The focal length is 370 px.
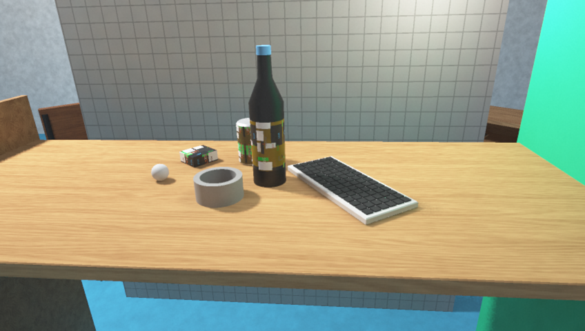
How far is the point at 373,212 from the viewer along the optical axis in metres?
0.677

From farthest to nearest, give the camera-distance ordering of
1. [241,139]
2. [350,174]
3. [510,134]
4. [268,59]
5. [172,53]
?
[510,134] > [172,53] > [241,139] > [350,174] > [268,59]

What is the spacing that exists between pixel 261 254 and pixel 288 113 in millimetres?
859

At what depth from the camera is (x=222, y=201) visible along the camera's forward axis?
28.99 inches

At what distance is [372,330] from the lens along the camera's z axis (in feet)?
5.147

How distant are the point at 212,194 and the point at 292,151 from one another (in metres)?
0.364

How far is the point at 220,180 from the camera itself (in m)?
0.814

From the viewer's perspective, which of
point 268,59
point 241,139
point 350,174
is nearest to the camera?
point 268,59

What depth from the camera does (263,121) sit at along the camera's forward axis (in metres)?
0.766

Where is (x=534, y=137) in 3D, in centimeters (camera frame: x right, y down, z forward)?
(65.4, -7.6, 99.1)

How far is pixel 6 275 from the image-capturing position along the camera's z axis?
59.5cm

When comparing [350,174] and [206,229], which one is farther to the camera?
[350,174]

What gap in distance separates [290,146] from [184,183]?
347 millimetres

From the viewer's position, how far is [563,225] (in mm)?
652

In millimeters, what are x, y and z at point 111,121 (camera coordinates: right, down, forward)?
(-718, -174, 1451)

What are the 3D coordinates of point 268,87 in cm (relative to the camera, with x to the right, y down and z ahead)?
(-4.9, -16.0, 75.5)

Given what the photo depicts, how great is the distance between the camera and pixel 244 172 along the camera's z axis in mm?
905

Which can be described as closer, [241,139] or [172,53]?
[241,139]

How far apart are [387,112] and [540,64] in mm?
492

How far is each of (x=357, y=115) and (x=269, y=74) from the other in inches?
26.30

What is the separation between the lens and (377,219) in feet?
2.215

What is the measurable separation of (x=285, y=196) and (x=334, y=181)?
0.117 m
